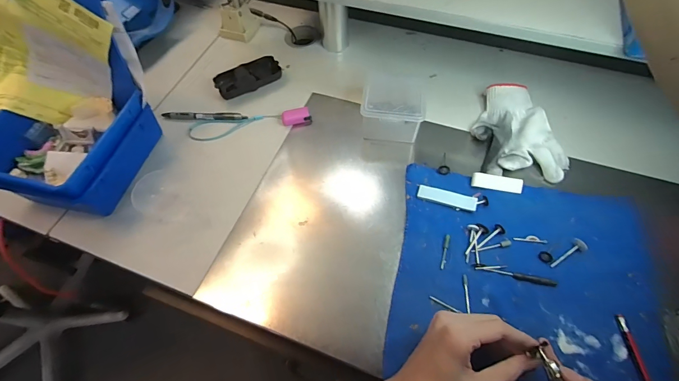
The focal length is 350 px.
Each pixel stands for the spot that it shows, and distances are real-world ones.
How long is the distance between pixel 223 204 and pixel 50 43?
0.297m

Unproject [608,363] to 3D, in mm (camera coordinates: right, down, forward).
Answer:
(285, 183, 366)

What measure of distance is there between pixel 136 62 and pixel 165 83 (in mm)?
161

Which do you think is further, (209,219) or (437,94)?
(437,94)

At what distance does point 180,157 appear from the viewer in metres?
0.527

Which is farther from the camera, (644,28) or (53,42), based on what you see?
(53,42)

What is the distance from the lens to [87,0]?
16.03 inches

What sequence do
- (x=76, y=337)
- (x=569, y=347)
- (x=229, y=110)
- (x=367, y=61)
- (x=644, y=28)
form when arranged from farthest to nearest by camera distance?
(x=76, y=337)
(x=367, y=61)
(x=229, y=110)
(x=569, y=347)
(x=644, y=28)

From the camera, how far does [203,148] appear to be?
0.535m

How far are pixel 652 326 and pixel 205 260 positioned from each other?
0.525m

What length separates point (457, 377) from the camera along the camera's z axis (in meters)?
0.309

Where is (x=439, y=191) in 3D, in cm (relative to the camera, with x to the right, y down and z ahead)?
(13.6, 0.1, 46.9)

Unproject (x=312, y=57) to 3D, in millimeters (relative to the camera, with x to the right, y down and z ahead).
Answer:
(-51, -250, 651)

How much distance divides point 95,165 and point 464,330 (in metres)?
0.461

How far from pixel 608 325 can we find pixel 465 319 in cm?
19.2

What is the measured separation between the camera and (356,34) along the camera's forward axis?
67.9cm

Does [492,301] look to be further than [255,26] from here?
No

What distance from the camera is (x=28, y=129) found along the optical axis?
481 mm

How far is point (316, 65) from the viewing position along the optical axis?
640 millimetres

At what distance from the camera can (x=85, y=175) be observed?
1.378ft

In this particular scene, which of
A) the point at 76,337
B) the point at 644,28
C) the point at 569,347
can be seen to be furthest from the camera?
the point at 76,337

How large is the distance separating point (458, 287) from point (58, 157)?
0.536m

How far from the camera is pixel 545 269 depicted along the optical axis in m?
0.413
